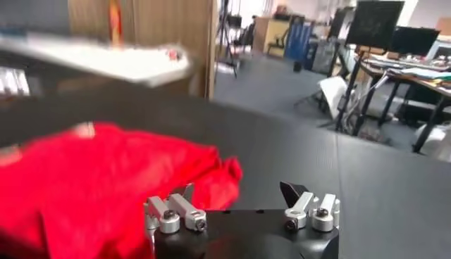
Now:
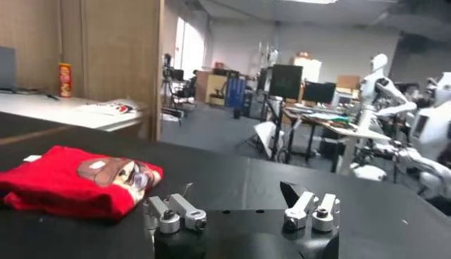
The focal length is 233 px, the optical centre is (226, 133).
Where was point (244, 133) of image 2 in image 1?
[305, 89]
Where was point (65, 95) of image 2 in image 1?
[115, 38]
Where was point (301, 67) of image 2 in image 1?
[401, 3]
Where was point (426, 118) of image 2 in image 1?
out of view
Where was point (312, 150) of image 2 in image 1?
[389, 114]
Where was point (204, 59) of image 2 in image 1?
[264, 1]
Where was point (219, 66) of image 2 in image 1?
[282, 9]
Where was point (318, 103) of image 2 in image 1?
[409, 56]
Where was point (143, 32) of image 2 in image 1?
out of view
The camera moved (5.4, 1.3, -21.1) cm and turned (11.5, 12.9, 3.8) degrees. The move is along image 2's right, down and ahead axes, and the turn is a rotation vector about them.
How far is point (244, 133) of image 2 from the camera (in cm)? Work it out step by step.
Same point in image 1: (305, 89)
Lens distortion: small
Corrected for the turn = (305, 89) rotated by (-11.5, -12.9, -3.8) degrees = (247, 134)
Shift in x = 247 − 244 = 3 px, too small to triangulate
Depth by eye ≈ 464.4 cm
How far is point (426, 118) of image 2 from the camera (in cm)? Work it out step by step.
Same point in image 1: out of view, so can't triangulate
Depth by eye ≈ 156.3 cm
